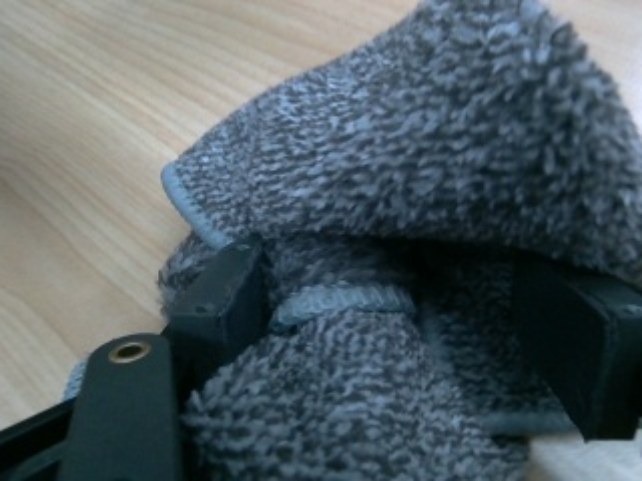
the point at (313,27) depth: 7.1 inches
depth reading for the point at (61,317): 5.3 inches
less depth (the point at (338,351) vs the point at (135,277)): The point at (338,351)
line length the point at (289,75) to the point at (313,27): 1.1 inches
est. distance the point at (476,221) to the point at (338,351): 1.3 inches
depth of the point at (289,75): 6.7 inches
